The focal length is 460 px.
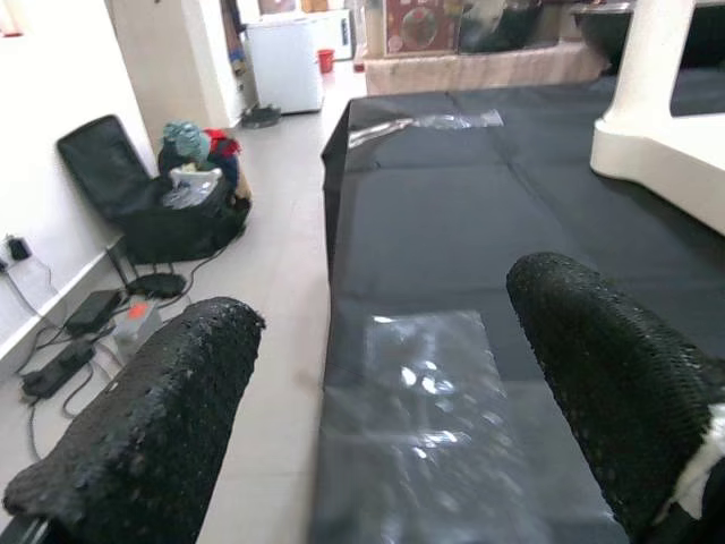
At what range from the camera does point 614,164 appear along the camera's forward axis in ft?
1.26

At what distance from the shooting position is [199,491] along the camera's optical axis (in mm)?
73

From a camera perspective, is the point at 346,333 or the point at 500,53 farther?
the point at 500,53

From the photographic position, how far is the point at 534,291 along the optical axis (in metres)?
0.09

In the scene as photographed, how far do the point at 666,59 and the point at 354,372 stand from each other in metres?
0.33

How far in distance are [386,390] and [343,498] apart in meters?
0.05

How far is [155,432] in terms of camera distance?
0.06 metres

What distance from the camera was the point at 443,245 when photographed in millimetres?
317

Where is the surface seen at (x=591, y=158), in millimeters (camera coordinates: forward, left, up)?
(406, -199, 100)

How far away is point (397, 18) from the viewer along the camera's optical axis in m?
1.17

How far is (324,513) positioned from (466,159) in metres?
0.37

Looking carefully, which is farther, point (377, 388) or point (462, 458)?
point (377, 388)

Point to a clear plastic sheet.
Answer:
(425,375)

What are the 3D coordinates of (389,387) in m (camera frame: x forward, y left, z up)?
(0.209, -0.011, -0.052)

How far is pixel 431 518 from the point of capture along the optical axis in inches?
6.11

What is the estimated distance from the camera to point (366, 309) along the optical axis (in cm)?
26.3

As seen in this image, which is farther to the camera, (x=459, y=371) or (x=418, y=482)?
(x=459, y=371)
